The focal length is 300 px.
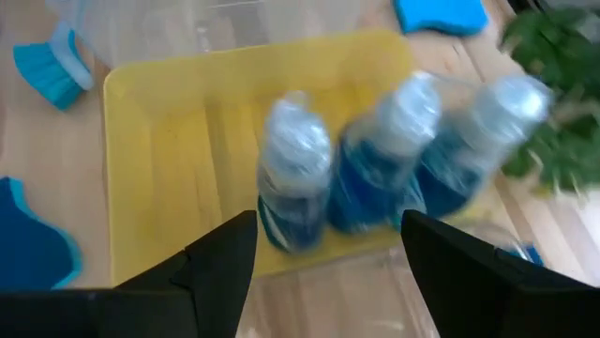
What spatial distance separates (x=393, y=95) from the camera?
13.6cm

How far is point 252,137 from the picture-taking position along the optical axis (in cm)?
29.9

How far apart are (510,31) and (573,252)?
213 millimetres

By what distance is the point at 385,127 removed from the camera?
0.446ft

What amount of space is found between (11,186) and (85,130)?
0.237 ft

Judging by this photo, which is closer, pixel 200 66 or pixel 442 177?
pixel 442 177

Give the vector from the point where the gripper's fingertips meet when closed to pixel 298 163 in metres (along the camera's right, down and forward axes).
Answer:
(-0.014, -0.021, 0.010)

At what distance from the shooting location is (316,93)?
0.32 metres

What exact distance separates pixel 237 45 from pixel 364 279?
0.28 meters

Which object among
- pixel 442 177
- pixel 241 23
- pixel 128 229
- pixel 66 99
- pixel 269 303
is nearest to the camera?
pixel 442 177

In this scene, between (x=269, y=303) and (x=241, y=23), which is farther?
(x=241, y=23)

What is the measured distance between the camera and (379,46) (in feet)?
0.94

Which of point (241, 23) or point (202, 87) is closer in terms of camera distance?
point (202, 87)

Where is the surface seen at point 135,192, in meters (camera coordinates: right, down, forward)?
(-0.140, 0.019, 0.247)

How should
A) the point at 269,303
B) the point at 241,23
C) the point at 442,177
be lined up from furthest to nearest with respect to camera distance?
the point at 241,23, the point at 269,303, the point at 442,177

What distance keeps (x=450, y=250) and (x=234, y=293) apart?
0.188ft

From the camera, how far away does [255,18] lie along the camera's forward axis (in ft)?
1.16

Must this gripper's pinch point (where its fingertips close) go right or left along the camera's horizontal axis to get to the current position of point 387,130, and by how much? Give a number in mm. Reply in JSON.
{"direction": "right", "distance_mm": 26}

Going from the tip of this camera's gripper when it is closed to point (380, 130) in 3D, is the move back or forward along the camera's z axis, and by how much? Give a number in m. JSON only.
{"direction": "forward", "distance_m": 0.031}

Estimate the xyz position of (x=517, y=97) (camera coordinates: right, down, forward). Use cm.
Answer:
(9.4, -3.2, 13.4)

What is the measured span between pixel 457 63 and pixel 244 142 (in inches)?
10.40

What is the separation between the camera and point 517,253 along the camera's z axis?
277mm

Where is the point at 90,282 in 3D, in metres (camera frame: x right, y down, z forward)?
(-0.175, 0.091, 0.242)

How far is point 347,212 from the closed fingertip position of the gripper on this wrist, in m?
0.10

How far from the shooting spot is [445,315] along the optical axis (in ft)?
0.26

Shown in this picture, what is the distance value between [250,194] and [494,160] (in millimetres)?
195

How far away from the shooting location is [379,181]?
0.17m
